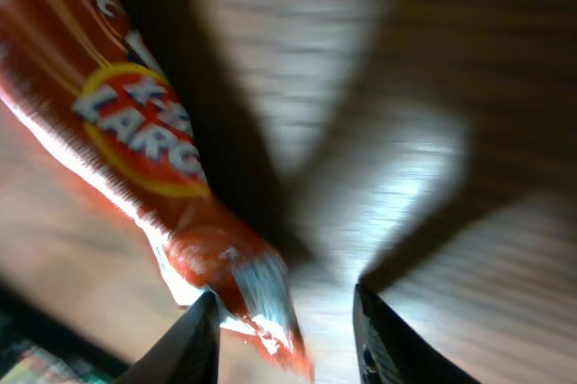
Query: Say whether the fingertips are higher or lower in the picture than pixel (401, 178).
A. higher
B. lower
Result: B
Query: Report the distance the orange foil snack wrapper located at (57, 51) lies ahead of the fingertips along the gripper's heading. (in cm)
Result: 0.6cm
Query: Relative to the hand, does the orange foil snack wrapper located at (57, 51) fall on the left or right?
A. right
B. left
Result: B
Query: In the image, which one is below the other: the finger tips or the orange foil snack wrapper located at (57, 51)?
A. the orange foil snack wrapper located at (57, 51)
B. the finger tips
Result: B
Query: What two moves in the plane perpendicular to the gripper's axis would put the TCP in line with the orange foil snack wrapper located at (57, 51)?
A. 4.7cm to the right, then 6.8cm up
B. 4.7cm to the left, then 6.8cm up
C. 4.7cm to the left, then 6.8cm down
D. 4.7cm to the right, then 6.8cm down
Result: B
